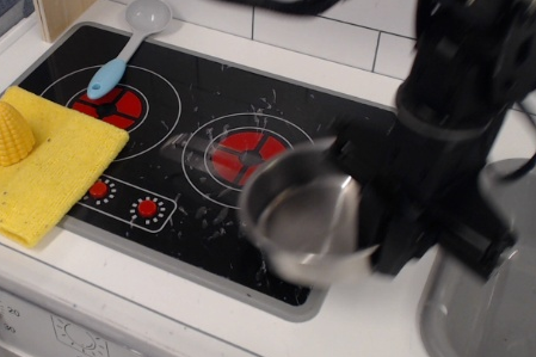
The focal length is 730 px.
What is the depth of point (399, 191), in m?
0.342
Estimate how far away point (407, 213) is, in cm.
35.3
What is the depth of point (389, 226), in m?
0.387
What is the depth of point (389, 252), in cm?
36.9
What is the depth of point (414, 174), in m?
0.332
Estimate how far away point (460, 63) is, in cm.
28.3
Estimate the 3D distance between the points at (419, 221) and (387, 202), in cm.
2.1
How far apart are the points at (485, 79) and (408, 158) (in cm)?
5.5
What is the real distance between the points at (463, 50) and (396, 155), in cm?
6.7
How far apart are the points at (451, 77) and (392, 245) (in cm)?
10.6
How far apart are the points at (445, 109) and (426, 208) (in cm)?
6.4
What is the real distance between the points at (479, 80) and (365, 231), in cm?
11.5
